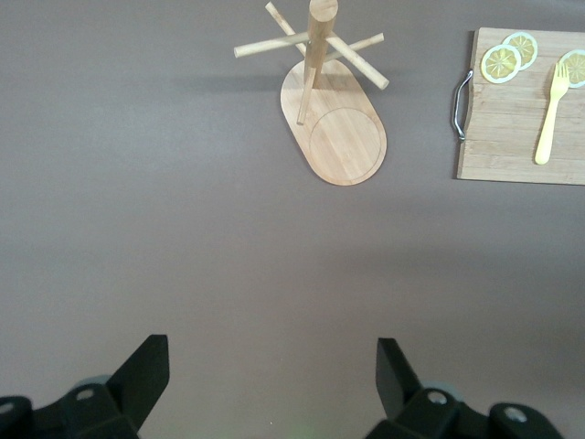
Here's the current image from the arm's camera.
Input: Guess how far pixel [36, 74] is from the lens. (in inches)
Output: about 23.0 in
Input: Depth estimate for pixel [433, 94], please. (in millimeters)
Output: about 592 mm
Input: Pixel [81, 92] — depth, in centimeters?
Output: about 58.9 cm
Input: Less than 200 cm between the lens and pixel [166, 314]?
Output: yes
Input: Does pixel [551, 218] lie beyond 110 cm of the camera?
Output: no
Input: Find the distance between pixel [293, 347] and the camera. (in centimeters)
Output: about 66.7 cm
